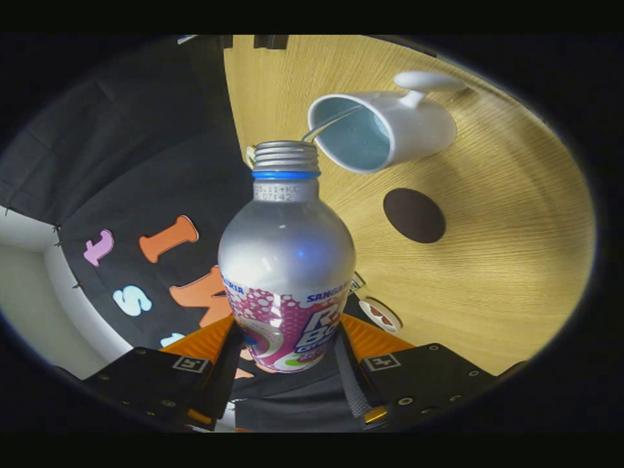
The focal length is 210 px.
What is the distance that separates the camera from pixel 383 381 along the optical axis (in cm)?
5.8

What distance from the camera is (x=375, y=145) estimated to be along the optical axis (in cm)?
16.3

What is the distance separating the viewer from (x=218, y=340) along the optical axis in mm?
95

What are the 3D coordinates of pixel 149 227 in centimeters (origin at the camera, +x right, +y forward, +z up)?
(-64.3, 67.4, 4.0)

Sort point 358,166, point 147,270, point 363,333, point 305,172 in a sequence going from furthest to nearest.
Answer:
point 147,270
point 358,166
point 363,333
point 305,172

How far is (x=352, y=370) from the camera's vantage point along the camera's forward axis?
75 millimetres

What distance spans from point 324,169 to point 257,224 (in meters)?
0.301

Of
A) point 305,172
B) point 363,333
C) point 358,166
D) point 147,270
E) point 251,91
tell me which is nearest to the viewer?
point 305,172

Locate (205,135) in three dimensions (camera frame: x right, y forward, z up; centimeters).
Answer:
(-43.4, 73.2, 49.2)

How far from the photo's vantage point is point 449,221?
0.204m

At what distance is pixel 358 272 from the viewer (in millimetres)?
512

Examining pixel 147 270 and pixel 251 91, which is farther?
pixel 147 270

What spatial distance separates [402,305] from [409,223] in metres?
0.251

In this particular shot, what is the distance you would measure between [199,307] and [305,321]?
0.848 metres

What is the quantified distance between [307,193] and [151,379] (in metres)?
0.110

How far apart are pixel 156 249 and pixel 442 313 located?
36.90 inches

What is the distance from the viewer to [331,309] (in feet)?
0.315

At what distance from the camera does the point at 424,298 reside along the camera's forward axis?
0.323m

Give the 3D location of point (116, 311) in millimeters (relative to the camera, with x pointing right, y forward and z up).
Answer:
(-859, 586, -396)

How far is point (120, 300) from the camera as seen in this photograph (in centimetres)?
60.2

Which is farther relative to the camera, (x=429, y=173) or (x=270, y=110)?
(x=270, y=110)

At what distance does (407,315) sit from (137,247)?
3.169 feet

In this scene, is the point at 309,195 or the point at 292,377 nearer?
the point at 309,195
